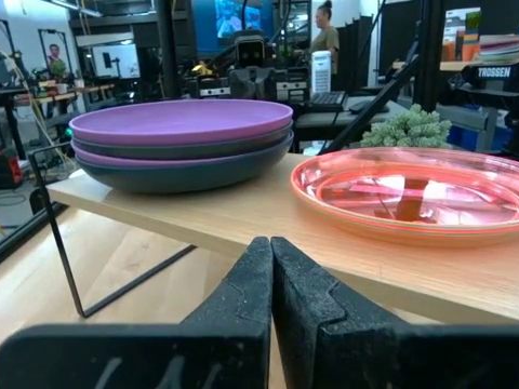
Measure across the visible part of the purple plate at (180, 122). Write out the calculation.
Real size ≈ 18.4 cm
Edge pixels: (71, 127), (291, 117)
Size in the image = √((291 - 71)² + (127 - 117)²) = 220 px
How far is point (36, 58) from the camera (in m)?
4.641
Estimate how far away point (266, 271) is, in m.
0.081
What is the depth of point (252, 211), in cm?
24.3
